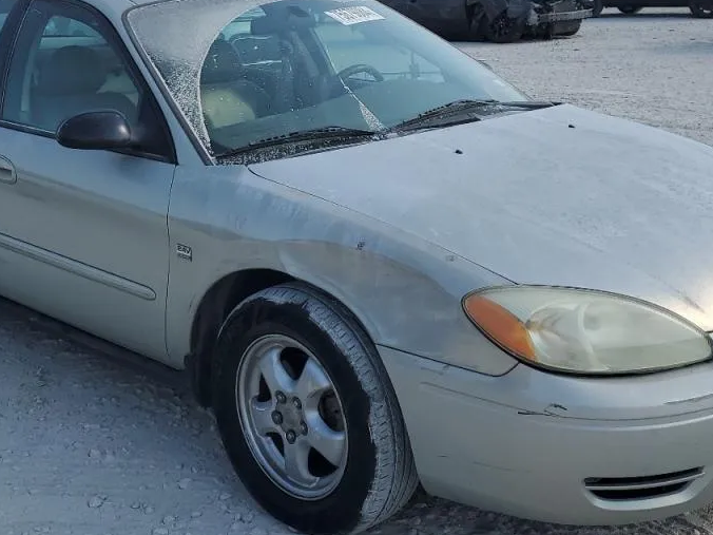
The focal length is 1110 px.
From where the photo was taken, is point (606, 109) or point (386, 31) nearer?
point (386, 31)

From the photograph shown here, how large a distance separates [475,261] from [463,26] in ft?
53.3

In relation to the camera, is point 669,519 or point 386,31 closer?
point 669,519

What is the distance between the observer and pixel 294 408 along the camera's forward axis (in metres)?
3.21

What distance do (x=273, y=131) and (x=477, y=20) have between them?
15030mm

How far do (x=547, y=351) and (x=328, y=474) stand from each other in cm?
87

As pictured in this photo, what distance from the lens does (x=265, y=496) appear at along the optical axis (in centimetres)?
333

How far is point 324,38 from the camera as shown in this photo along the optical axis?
13.5 ft

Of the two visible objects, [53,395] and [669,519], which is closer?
[669,519]

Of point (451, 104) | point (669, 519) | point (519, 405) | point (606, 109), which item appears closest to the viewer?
point (519, 405)

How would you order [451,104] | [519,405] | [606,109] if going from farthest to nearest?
[606,109] → [451,104] → [519,405]

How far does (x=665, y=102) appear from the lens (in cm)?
1055

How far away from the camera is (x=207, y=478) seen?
365cm

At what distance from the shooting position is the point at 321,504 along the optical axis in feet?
10.4

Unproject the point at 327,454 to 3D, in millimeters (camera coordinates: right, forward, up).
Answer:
(-83, 3165, -529)

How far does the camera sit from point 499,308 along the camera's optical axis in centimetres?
277

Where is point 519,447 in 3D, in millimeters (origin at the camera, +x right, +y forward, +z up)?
(400, 2762, -443)

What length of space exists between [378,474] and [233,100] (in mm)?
1393

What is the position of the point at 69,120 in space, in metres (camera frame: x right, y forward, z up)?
(-0.92, 3.53, 0.47)

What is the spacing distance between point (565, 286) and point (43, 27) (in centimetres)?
240

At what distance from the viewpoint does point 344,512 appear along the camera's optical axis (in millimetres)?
3101

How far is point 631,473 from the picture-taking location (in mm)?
2748

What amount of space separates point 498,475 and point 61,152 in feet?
6.55
